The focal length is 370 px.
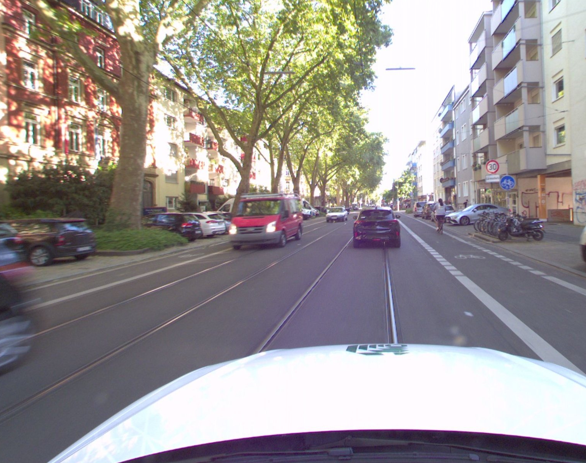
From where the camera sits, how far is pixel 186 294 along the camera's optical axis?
725cm

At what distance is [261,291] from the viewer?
7086mm

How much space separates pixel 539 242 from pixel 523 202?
16.3 m

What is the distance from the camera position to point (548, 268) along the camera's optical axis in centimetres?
816

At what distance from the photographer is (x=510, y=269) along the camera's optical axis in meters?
8.02

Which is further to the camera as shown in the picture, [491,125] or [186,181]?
[186,181]

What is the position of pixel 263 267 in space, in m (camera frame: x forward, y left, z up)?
(9.92, 0.64, -0.89)

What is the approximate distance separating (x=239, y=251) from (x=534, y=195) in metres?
23.6

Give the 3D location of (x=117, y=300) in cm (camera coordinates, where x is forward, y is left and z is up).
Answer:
(717, 283, -112)

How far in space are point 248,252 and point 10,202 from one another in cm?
1884

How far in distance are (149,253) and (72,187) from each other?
12401mm

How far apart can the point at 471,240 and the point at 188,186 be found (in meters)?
34.4

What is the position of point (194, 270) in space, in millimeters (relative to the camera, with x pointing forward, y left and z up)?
(10157, 2318, -916)

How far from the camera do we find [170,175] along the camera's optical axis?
4146 cm

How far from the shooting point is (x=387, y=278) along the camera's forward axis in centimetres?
750

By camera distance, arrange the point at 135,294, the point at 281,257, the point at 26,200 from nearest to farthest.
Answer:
the point at 135,294 → the point at 281,257 → the point at 26,200

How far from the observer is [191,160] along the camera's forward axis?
43666 mm

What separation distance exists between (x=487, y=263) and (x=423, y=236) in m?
8.25

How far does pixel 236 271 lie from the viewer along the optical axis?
30.9ft

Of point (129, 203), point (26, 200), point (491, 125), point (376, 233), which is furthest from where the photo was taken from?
point (491, 125)

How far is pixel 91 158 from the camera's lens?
30.7m

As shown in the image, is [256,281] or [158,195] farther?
[158,195]

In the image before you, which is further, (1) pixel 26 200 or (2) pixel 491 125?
(2) pixel 491 125
